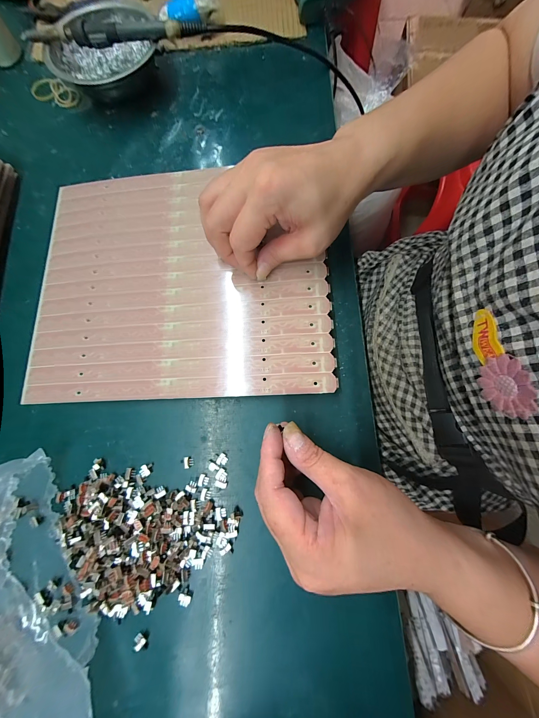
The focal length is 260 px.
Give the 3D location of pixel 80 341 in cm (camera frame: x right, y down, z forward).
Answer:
(-17.8, -1.7, 24.4)

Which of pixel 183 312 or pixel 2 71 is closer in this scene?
pixel 183 312

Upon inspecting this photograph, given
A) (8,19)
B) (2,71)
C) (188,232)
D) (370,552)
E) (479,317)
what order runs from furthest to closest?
(8,19)
(2,71)
(188,232)
(479,317)
(370,552)

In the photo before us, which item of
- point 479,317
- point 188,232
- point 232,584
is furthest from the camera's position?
point 188,232

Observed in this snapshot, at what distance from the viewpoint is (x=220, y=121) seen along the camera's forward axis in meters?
0.303

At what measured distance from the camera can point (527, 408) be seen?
150mm

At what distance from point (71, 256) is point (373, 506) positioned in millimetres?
345

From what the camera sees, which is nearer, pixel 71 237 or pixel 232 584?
pixel 232 584

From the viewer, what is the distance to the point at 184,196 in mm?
268

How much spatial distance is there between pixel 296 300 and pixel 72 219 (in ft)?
0.846

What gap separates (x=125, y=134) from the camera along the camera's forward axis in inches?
11.87

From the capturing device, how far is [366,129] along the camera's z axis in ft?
0.622

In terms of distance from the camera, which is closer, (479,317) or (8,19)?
(479,317)

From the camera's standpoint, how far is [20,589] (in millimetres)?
205

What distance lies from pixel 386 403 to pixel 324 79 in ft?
1.298

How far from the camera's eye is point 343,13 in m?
0.443

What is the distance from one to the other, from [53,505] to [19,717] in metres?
0.130

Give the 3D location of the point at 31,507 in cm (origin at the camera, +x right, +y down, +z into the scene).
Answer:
(-19.9, 12.4, 21.7)

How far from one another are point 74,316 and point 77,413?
0.305 ft

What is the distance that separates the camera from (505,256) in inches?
6.29

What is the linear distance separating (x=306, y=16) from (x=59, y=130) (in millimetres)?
339

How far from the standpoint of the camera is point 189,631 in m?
0.197

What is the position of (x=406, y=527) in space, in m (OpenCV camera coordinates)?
(0.075, 0.092, 0.141)
